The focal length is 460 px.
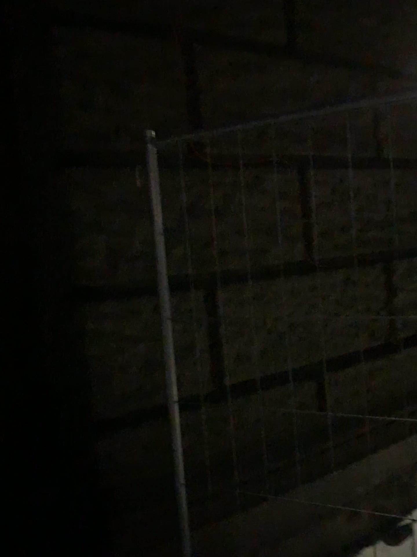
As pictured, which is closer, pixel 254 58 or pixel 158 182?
pixel 158 182

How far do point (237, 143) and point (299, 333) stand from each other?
0.94 metres

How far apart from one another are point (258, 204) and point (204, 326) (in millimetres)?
604

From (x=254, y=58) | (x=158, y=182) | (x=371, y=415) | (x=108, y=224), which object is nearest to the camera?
(x=108, y=224)

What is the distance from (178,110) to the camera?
191cm

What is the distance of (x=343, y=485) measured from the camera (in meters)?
2.34

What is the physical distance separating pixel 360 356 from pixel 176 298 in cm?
119

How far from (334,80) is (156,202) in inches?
54.5

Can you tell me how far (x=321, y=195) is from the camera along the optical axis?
2.32 metres

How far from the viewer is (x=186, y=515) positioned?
1.94m

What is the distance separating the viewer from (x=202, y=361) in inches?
79.1

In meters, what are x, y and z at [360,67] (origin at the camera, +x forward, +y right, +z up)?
(2.50, 0.82, 1.10)

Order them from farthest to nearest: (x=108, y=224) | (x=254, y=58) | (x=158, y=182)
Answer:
(x=254, y=58) → (x=158, y=182) → (x=108, y=224)

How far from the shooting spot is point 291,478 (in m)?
2.20

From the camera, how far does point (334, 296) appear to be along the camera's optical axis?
7.78 ft

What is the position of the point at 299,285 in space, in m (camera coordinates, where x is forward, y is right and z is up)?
(2.25, 0.45, -0.06)

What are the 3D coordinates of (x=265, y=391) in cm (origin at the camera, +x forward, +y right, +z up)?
(216, 27, -55)

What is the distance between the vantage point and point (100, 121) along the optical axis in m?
1.75

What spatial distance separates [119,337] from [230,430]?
686 mm

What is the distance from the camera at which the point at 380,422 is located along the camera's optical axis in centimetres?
256

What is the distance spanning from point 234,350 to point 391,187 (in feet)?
4.44
